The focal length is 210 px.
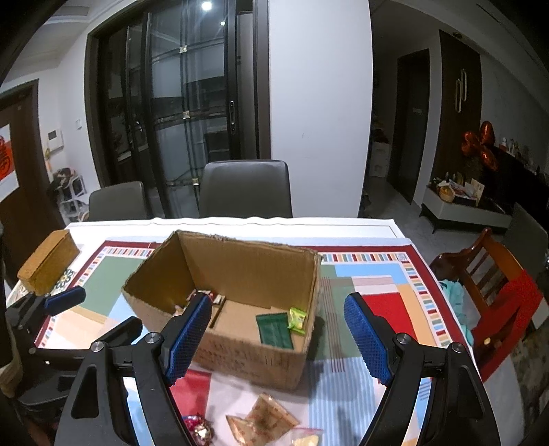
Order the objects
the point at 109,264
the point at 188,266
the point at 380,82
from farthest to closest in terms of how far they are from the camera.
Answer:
the point at 380,82, the point at 109,264, the point at 188,266

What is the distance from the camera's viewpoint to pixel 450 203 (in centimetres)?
157.6

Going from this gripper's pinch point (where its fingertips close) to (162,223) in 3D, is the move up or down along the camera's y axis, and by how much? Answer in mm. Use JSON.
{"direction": "up", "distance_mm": 79}

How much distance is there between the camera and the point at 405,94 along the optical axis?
2.15 meters

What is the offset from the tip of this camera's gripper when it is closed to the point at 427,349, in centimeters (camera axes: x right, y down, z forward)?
(6.4, 1.3, -6.4)

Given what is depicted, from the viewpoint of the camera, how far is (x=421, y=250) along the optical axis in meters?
1.62

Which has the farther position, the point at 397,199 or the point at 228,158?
the point at 397,199

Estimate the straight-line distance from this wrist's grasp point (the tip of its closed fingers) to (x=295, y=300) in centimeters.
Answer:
22.0

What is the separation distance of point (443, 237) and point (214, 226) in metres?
2.26

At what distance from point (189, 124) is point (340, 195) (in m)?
1.14

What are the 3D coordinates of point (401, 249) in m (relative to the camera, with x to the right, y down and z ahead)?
(0.336, 0.037, 0.506)

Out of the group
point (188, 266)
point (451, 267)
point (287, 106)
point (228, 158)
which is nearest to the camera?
point (188, 266)

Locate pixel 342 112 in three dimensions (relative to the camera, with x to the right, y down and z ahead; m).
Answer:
(0.376, -0.712, 1.030)

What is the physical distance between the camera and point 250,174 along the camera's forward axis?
0.83 m

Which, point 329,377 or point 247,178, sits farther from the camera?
point 247,178

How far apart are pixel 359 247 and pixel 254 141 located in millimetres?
1045

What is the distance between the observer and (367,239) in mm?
549

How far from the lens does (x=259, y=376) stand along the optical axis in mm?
222

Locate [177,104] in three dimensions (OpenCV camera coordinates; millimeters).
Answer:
(-690, -909, 1134)

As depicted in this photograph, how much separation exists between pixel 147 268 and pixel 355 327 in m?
0.28

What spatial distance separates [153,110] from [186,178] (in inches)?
24.16

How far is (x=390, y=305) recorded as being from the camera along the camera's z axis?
1.196ft

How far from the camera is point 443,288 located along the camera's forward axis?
1.764ft

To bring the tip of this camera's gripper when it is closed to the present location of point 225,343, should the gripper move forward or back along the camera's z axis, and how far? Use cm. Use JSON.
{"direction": "forward", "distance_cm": 5.1}

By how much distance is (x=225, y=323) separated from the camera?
1.122ft

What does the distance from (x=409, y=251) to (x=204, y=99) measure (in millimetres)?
1405
